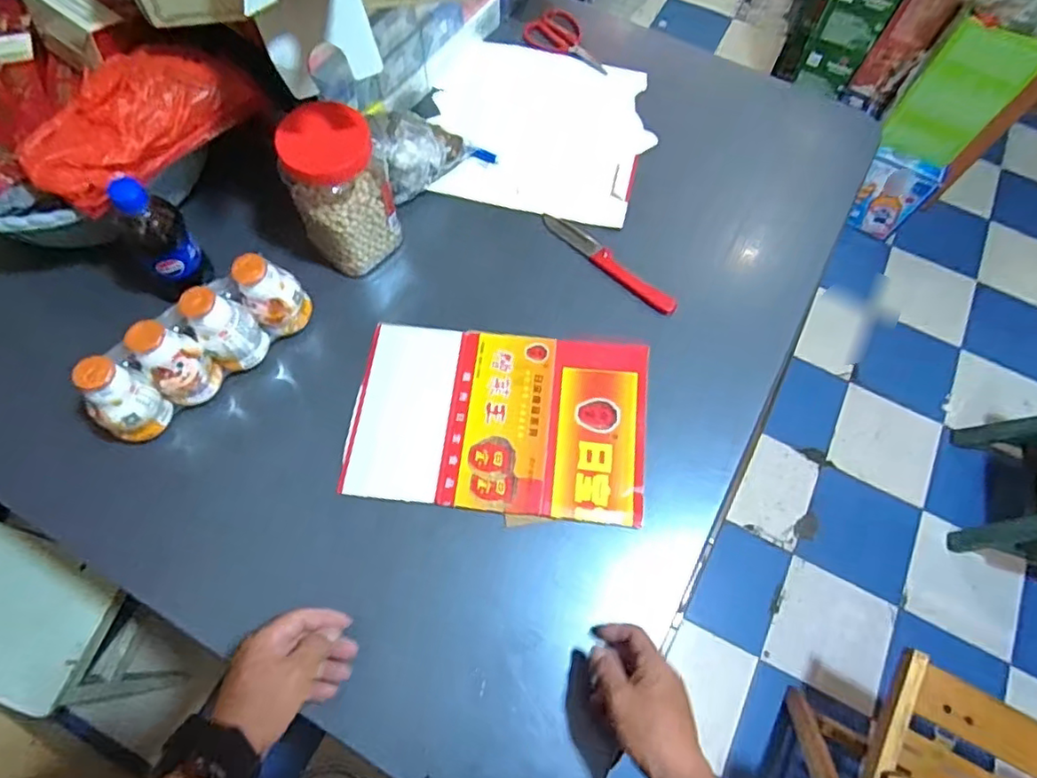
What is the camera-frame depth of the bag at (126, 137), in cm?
60.4
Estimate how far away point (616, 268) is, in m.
0.723
